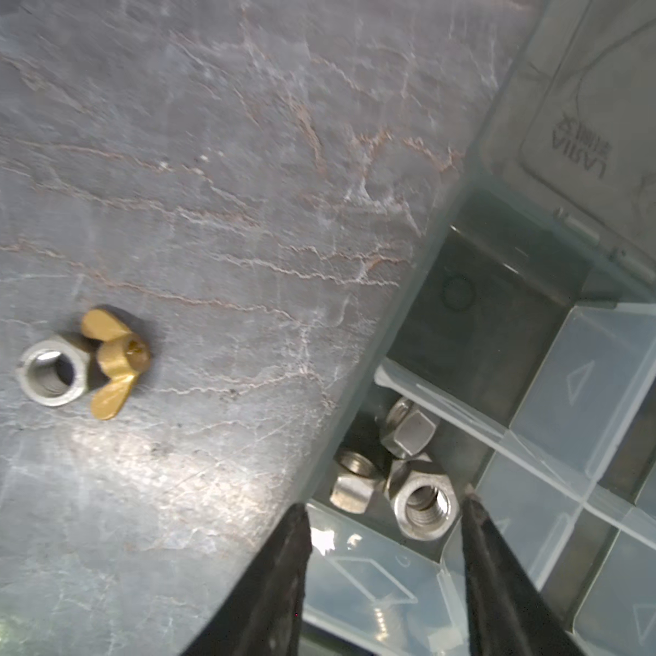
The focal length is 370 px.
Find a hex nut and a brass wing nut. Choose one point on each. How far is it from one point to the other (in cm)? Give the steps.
Hex nut: pixel (421, 493), depth ≈ 15.0 cm
Brass wing nut: pixel (122, 356), depth ≈ 13.8 cm
Offset in the image plane ≈ 12.5 cm
Depth offset = 15.0 - 13.8 = 1.2 cm
Total distance = sqrt(offset in the image plane^2 + depth offset^2) = sqrt(12.5^2 + 1.2^2) = 12.6 cm
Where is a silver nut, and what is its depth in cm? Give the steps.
Location: (53, 370)
Edges: (19, 364), (88, 376)
Size in pixels = sqrt((88 - 19)^2 + (376 - 364)^2) = 70 px
Real size ≈ 2.5 cm
Distance from the camera = focal length * real size / size in pixels = 370 * 2.5 / 70 = 13.2 cm
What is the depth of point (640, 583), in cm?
15.7
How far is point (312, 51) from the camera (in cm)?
15.1
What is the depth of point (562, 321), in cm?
16.6
